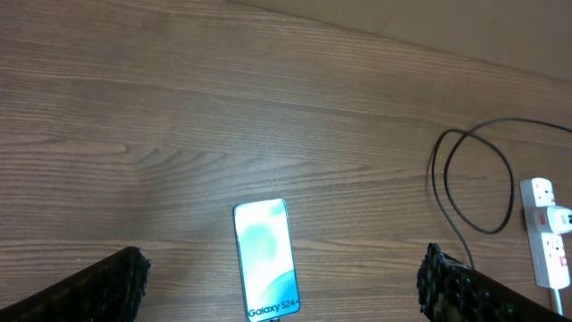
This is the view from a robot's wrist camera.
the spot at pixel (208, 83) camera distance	43.7 centimetres
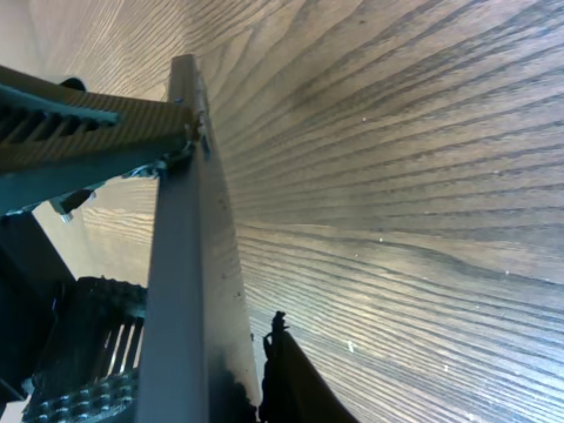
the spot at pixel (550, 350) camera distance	14.9 centimetres
